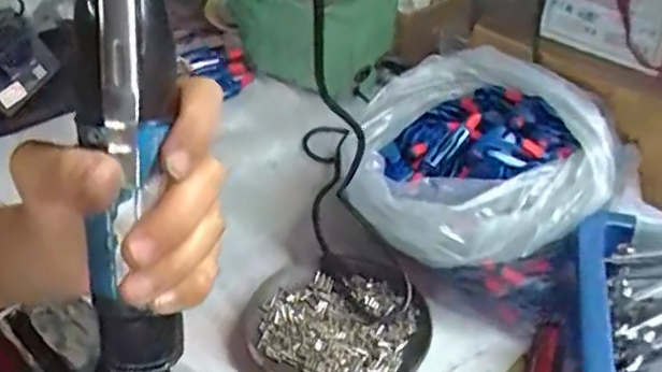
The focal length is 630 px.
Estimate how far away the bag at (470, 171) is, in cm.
48.2
